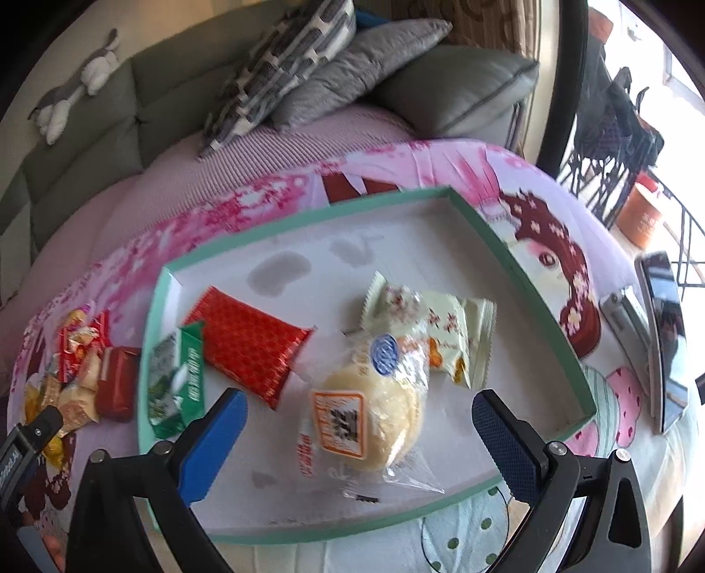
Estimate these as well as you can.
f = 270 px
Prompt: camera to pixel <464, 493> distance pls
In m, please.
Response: 0.109 meters

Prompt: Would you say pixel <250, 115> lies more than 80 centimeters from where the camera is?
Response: No

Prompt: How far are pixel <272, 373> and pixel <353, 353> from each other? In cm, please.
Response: 6.6 centimeters

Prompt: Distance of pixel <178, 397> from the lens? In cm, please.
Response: 13.6 centimeters

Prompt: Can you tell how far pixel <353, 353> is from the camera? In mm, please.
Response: 122 millimeters

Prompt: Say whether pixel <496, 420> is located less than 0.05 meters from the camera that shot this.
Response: No

